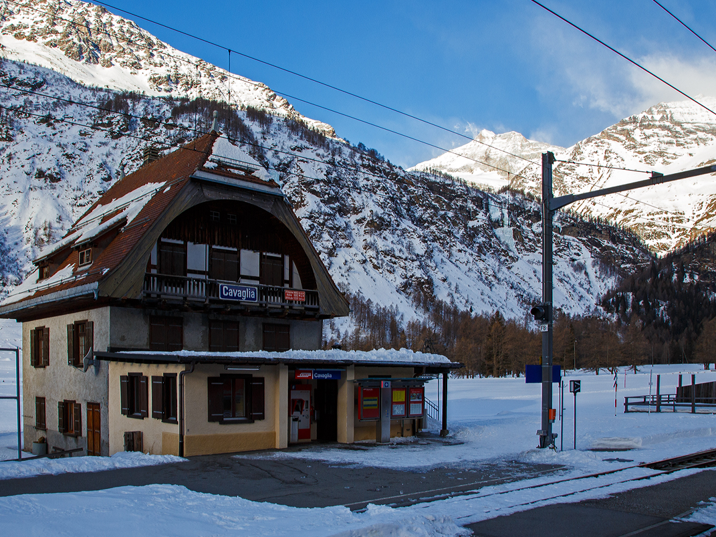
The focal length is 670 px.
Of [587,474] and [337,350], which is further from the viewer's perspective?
[337,350]

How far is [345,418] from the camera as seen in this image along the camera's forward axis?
24.9 metres

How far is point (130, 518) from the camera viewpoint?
1042cm

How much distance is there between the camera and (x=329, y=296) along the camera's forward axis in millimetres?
30272

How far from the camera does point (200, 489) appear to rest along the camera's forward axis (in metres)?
14.5

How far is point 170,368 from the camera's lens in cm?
2112

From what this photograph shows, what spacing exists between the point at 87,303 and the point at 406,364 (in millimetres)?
12397

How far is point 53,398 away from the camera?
28.9 meters

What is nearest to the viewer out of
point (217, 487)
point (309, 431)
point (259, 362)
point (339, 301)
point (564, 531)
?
point (564, 531)

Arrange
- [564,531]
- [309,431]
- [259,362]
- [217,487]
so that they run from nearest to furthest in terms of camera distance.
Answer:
[564,531] → [217,487] → [259,362] → [309,431]

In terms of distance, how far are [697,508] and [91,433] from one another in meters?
21.1

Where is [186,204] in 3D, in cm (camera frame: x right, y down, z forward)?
(-665, -248, 2580)

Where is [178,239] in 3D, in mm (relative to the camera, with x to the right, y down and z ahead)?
(-7175, -1150, 26675)

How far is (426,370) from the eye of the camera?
92.8 feet

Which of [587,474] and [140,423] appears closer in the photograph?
[587,474]

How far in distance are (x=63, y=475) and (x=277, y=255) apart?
15.3m

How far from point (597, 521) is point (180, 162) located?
23.2m

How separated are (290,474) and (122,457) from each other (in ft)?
18.2

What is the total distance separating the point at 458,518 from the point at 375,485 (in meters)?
4.00

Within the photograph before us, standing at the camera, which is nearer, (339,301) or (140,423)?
(140,423)

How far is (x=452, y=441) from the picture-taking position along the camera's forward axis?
26.1 m

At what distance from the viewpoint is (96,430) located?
82.8ft

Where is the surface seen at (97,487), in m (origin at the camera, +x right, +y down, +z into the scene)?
(-5.67, 4.75, 14.42)
